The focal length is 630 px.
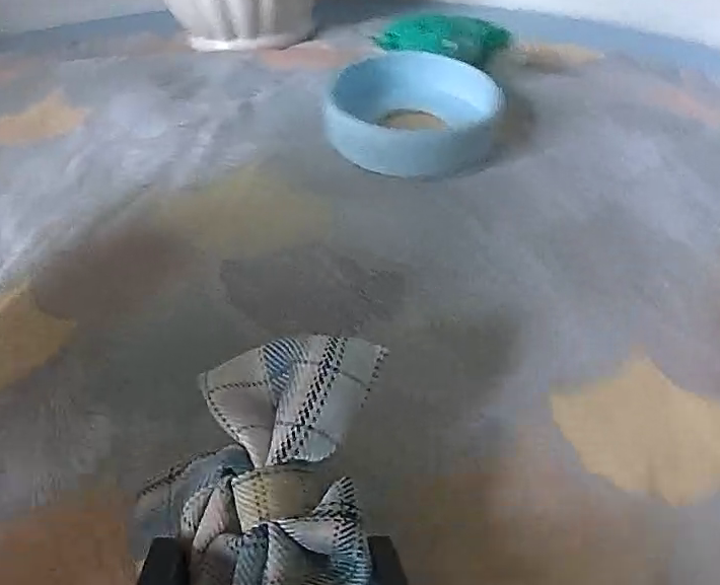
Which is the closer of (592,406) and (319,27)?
(592,406)

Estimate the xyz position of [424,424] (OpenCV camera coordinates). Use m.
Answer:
(0.016, 0.031, 0.147)

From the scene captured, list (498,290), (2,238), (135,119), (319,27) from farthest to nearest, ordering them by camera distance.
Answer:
1. (319,27)
2. (135,119)
3. (2,238)
4. (498,290)

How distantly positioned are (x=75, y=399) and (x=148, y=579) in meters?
0.08

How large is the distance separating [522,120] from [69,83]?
0.23 m

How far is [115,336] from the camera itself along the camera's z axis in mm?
169

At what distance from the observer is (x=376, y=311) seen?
0.570 feet

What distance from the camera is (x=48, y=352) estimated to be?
6.48 inches

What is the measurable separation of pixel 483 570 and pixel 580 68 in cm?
27.1

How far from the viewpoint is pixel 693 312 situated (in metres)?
0.17

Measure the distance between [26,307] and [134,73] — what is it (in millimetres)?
169

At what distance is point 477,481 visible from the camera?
0.443 ft

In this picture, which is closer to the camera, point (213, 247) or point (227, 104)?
point (213, 247)

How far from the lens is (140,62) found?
0.31 meters

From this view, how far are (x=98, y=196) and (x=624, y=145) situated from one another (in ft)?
0.69

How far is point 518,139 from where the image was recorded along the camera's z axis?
0.24 meters

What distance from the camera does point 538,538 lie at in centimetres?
12.4

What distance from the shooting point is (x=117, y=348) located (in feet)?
0.54

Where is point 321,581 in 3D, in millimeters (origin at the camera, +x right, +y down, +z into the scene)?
(-5, 48, 96)

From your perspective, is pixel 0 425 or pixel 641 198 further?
pixel 641 198

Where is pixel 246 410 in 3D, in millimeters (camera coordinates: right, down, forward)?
(-20, 21, 108)

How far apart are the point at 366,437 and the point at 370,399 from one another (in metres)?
0.01

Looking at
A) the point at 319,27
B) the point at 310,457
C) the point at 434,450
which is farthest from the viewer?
the point at 319,27
